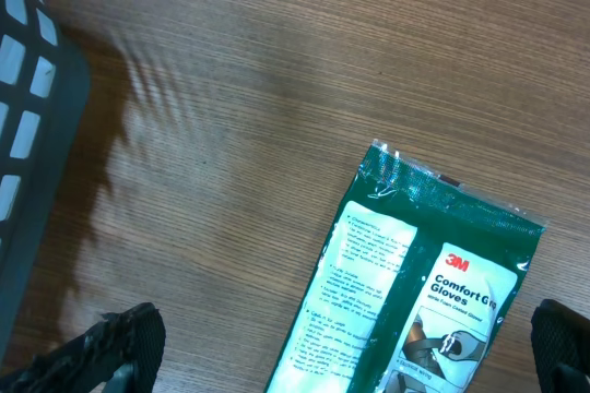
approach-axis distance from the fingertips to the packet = 130 mm.
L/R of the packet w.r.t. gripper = Right.
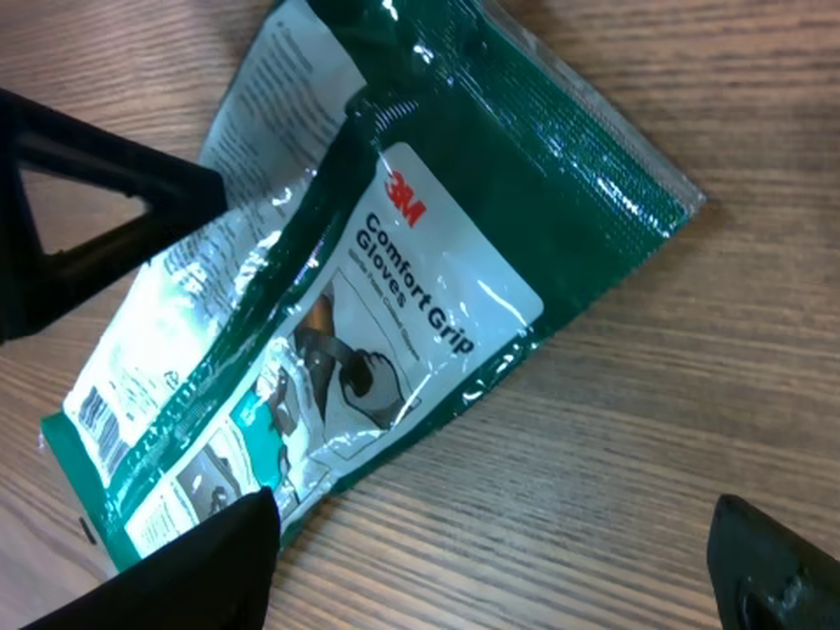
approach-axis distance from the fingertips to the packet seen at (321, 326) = 92 mm.
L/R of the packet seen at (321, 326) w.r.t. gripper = Left.
